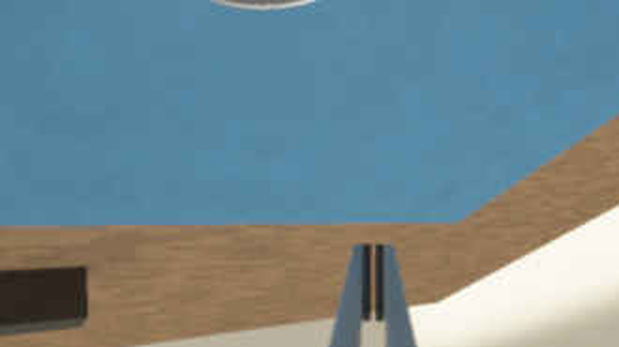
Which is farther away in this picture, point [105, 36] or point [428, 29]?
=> Point [428, 29]
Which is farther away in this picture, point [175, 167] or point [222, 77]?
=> Point [175, 167]
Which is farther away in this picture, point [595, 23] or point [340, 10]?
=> Point [595, 23]
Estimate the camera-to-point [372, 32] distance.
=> 40.2 cm
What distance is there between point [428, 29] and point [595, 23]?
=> 17.4 cm
